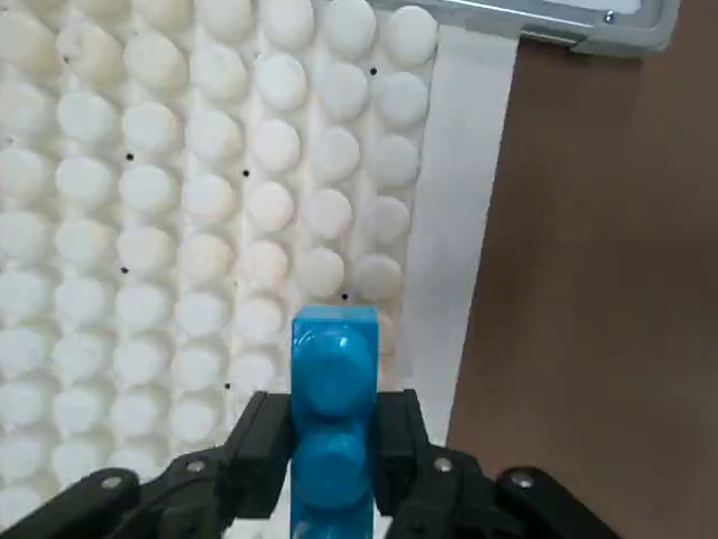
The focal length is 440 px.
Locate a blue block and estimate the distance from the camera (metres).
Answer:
[333, 387], 0.124 metres

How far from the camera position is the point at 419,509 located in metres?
0.08

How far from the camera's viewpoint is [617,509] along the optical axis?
0.31 m

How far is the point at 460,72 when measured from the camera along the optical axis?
0.794ft

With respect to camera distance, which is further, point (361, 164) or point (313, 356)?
point (361, 164)

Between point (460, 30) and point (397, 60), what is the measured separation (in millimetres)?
47

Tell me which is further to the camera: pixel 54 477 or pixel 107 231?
pixel 54 477

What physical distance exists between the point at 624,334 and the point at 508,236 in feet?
0.35

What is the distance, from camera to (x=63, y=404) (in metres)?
0.24

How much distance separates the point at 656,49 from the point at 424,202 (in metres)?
0.15

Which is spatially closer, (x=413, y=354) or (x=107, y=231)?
(x=107, y=231)

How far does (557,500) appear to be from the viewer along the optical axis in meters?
0.09

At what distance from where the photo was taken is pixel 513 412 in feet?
0.95

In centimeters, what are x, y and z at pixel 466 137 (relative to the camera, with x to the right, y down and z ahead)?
(6.0, -7.9, 24.9)

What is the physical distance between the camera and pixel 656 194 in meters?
0.27

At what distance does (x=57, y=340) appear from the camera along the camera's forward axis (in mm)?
241

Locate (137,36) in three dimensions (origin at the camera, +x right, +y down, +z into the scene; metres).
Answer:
(-0.111, -0.117, 0.211)

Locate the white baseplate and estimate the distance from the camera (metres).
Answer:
(169, 225), 0.232 metres

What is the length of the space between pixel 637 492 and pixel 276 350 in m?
0.28
